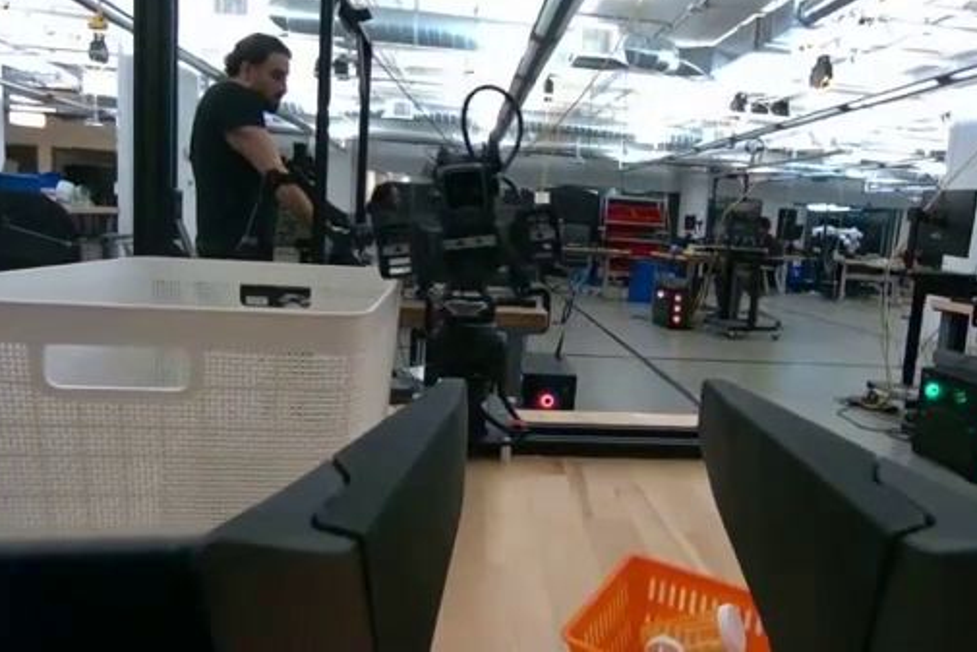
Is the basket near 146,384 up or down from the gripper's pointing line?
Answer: Down.
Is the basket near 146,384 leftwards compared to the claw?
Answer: Yes.
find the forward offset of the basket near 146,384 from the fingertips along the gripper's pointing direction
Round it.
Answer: Approximately 24 centimeters.
